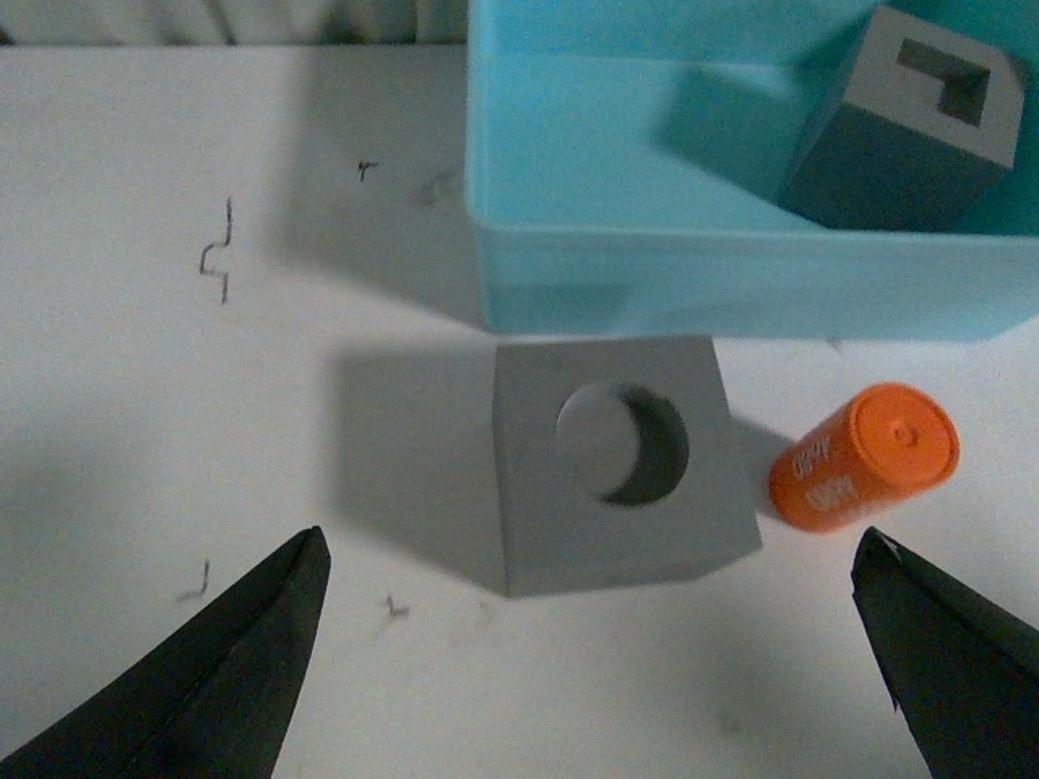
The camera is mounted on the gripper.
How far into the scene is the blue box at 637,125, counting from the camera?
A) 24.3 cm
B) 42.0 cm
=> B
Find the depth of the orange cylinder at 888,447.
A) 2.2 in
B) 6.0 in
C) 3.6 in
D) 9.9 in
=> D
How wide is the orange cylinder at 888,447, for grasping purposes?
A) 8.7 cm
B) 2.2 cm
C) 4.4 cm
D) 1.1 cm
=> C
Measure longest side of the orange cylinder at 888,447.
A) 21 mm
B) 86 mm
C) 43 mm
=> B
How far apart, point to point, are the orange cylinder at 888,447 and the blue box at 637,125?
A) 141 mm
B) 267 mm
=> B
